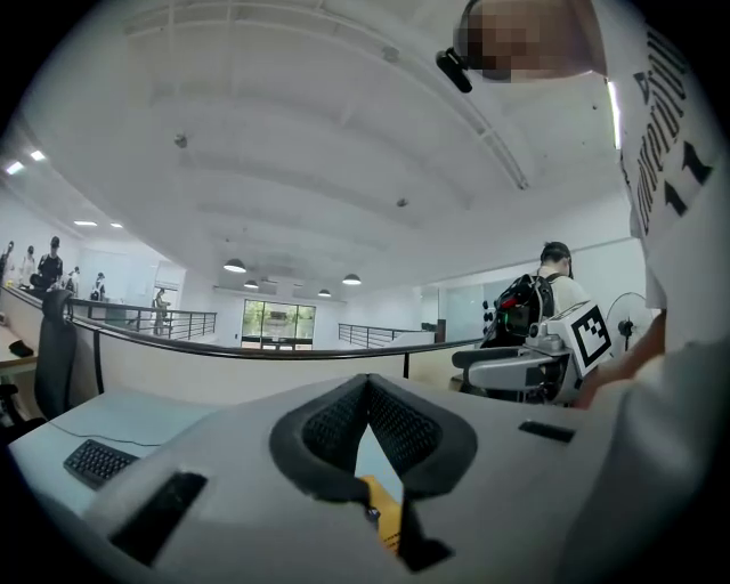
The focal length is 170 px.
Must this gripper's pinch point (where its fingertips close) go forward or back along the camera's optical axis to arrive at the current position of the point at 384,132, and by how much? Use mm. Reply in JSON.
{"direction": "forward", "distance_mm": 1856}

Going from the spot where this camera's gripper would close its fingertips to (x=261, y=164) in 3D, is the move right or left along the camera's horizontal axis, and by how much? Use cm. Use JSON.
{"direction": "left", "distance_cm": 191.6}

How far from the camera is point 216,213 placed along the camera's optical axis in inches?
135.71

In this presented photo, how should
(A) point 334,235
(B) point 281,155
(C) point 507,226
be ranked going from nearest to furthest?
(B) point 281,155 → (C) point 507,226 → (A) point 334,235

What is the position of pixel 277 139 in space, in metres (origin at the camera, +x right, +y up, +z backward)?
(-1.389, 2.404, -2.044)

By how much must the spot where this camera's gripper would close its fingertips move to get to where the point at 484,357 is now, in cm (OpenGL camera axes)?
(15.8, -4.1, -9.0)

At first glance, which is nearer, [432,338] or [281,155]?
[281,155]

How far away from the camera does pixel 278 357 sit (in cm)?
75.7

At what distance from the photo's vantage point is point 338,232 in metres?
4.790

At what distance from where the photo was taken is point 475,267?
321.7 cm

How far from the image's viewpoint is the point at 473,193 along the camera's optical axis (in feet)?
9.469

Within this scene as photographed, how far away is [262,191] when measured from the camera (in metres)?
3.110

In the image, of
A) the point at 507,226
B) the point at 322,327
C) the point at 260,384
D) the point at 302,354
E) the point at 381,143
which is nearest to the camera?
the point at 260,384

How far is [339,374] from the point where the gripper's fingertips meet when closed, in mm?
898

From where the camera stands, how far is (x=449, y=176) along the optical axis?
2614mm

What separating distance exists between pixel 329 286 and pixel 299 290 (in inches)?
51.03

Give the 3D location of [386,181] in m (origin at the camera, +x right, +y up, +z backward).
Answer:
(0.425, 2.119, -3.033)

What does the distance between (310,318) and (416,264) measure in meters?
5.071

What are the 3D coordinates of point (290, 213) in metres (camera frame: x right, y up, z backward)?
(-1.885, 1.924, -3.950)

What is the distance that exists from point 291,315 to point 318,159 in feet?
20.247

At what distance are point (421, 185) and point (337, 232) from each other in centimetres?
265.4

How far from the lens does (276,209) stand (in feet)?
12.271

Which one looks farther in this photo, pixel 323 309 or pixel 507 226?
pixel 323 309

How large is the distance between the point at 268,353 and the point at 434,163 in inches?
133.94

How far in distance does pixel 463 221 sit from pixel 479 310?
2.824m

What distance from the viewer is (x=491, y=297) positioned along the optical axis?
4.421 metres

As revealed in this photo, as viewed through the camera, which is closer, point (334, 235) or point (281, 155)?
point (281, 155)
